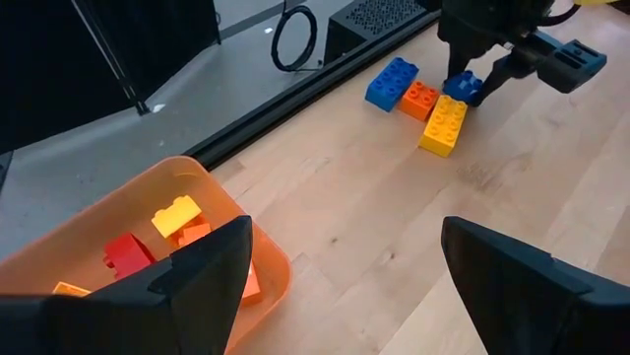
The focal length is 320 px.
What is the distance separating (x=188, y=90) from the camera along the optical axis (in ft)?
4.592

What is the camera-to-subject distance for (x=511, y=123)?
36.0cm

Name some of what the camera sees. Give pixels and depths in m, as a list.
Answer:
- orange tray (59, 232): 0.194 m

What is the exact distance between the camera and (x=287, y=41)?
5.087ft

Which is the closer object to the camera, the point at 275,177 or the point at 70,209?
the point at 275,177

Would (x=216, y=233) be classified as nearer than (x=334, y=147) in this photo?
Yes

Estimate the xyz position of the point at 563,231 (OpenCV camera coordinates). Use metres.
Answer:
(0.232, 0.048, 0.297)

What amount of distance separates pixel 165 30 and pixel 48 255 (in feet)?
4.276

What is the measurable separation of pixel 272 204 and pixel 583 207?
0.305 m

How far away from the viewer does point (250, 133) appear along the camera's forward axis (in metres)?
0.303

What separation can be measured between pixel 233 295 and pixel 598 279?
87 millimetres

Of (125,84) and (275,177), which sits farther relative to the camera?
(125,84)

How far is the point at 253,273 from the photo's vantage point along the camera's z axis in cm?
21.8

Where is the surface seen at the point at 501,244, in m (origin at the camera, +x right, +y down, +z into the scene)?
(0.047, 0.016, 0.081)

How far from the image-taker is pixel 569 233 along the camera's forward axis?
29.7 cm

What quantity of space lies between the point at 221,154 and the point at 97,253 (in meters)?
0.123

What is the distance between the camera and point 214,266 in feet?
0.257

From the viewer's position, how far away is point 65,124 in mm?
1199
